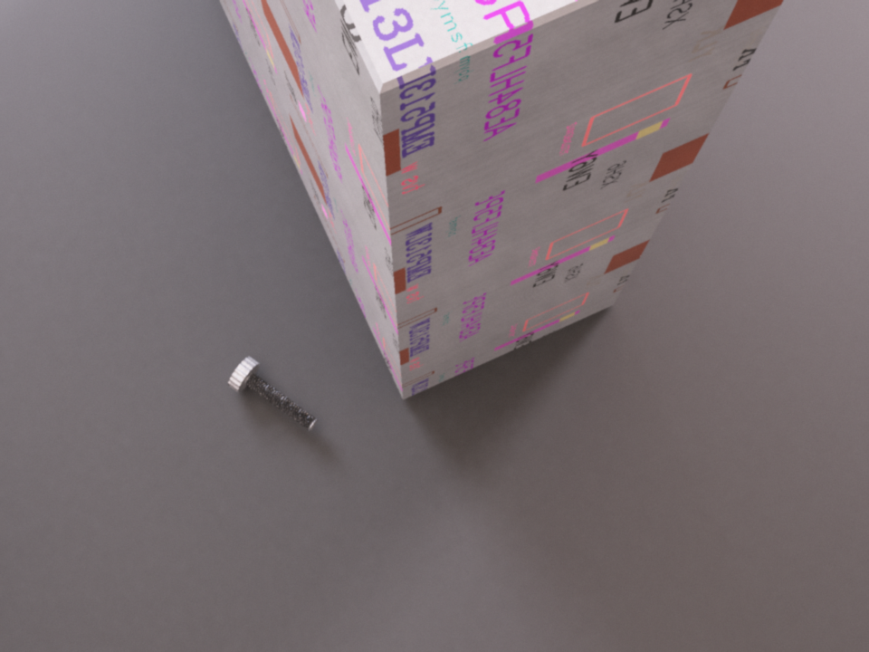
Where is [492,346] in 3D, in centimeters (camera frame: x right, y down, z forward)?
(1.5, 0.5, 37.6)

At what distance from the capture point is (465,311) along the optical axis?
0.32m

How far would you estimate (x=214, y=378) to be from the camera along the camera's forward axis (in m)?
0.39

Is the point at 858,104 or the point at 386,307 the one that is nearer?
the point at 386,307

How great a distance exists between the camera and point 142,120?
0.41 metres

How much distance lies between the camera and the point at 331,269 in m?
0.40

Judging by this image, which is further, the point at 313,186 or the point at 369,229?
the point at 313,186

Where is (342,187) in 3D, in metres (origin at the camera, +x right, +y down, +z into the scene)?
(-0.018, -0.027, 0.285)

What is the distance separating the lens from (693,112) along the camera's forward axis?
24.7 centimetres

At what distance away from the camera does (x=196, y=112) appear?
410mm

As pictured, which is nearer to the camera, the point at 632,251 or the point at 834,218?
the point at 632,251

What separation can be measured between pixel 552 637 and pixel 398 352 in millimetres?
97

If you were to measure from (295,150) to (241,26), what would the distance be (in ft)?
0.11

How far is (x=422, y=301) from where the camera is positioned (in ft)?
0.95

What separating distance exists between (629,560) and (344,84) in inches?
8.32

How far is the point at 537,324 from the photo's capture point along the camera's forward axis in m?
0.37

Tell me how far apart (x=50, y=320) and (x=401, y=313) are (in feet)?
0.47
